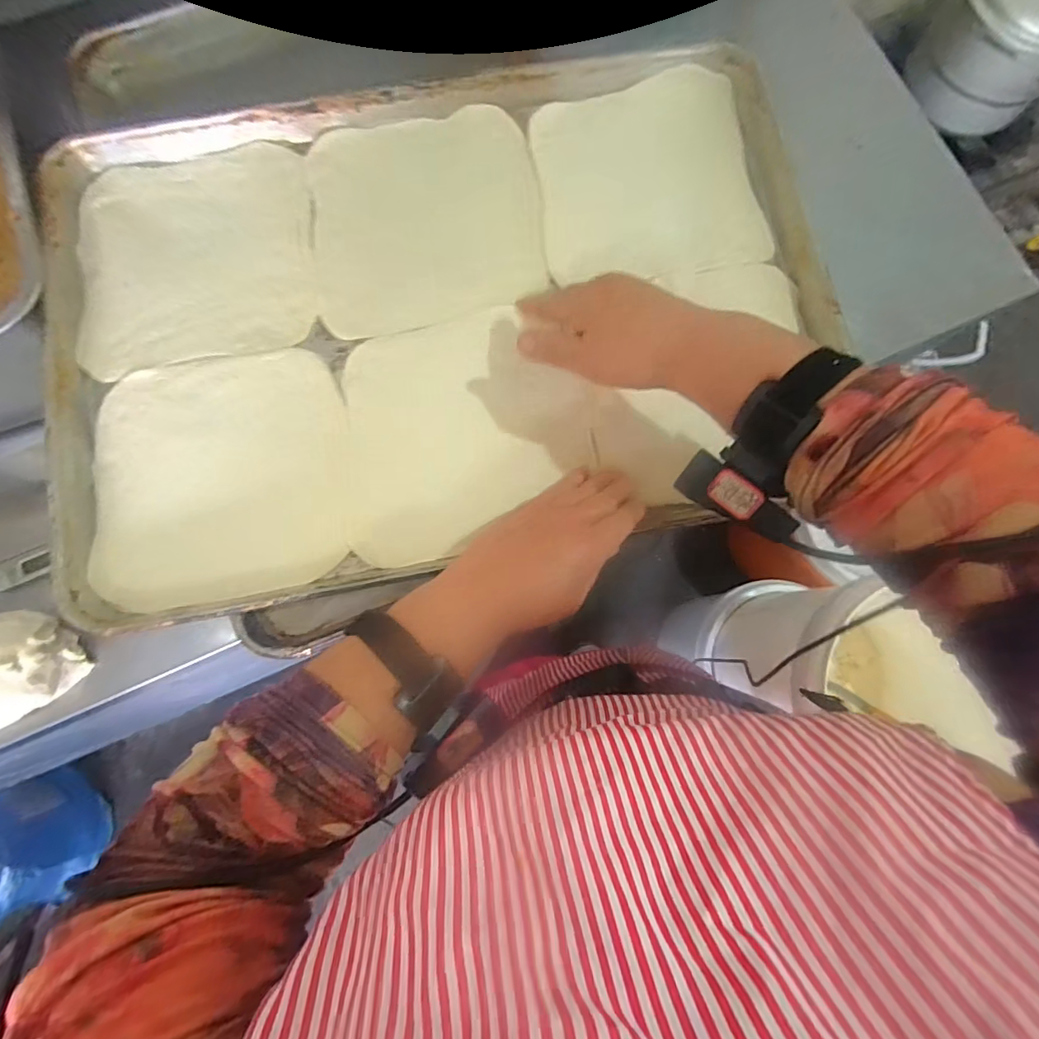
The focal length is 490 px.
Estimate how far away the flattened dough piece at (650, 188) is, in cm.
41.5
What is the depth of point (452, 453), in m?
0.39
